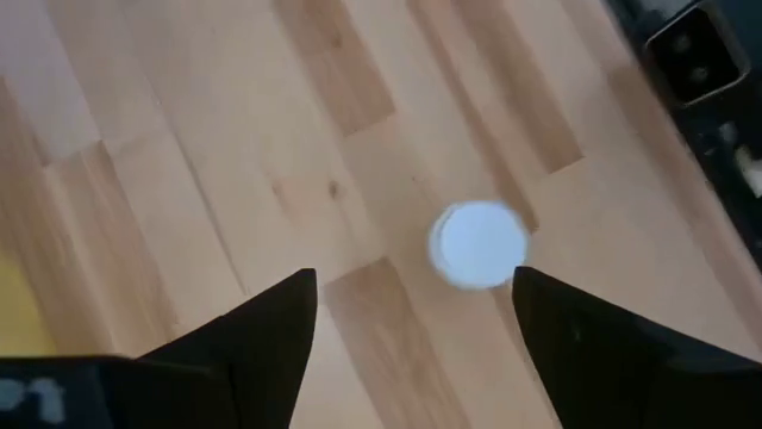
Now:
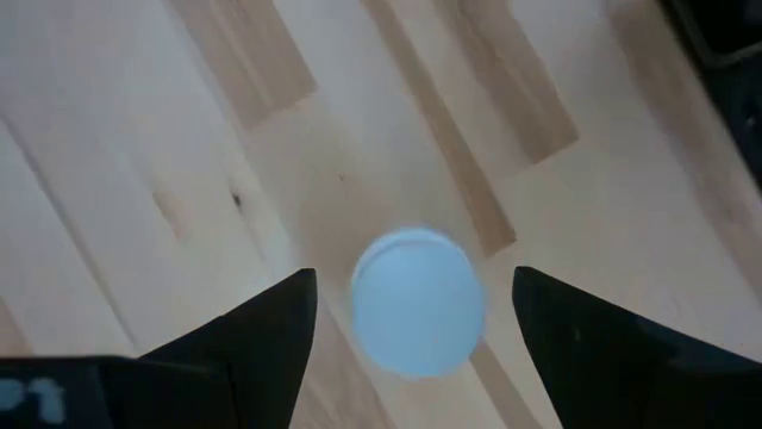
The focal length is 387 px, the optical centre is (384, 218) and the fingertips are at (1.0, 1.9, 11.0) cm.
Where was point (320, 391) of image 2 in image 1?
[387, 337]
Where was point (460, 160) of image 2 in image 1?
[498, 169]
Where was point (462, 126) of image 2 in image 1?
[500, 145]
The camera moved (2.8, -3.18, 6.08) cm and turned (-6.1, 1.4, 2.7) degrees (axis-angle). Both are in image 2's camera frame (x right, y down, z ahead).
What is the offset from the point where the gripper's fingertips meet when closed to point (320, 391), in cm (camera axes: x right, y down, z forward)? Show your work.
Match in image 1: (387, 337)
Lens distortion: small
Without the rotation = (387, 337) rotated by (6.1, -1.4, -2.7) degrees = (382, 293)
Shift in y = 293 - 391 = -98 px
Pixels from centre = 293 - 218 = 75 px
Depth = (focal length × move down - pixels from centre × move ahead) / shift = (387 × (-3.18) - 75 × 6.08) / (-98) = (-1230.66 - 456) / (-98) = -1686.66 / (-98) = 17.2 cm
Right of the camera = (x - centre x) × depth / focal length = (320 - 384) × 17.2 / 387 = -2.8 cm
Down from the camera = (y - centre y) × depth / focal length = (391 - 218) × 17.2 / 387 = 7.7 cm
Offset = (right, down, depth) - fingertips = (-2.8, 7.7, 17.2) - (1.0, 1.9, 11.0) = (-3.8, 5.8, 6.2) cm
Between the fingers? no
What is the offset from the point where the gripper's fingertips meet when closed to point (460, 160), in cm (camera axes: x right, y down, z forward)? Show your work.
Match in image 1: (498, 169)
Lens distortion: small
Without the rotation = (498, 169) rotated by (6.1, -1.4, -2.7) degrees = (487, 122)
Shift in y = 122 - 160 = -38 px
Pixels from centre = 122 - 218 = -96 px
Depth = (focal length × move down - pixels from centre × move ahead) / shift = (387 × (-3.18) - (-96) × 6.08) / (-38) = (-1230.66 - (-583.68)) / (-38) = -646.98 / (-38) = 17.0 cm
Right of the camera = (x - centre x) × depth / focal length = (460 - 384) × 17.0 / 387 = 3.3 cm
Down from the camera = (y - centre y) × depth / focal length = (160 - 218) × 17.0 / 387 = -2.5 cm
Offset = (right, down, depth) - fingertips = (3.3, -2.5, 17.0) - (1.0, 1.9, 11.0) = (2.3, -4.4, 6.0) cm
Between the fingers? no
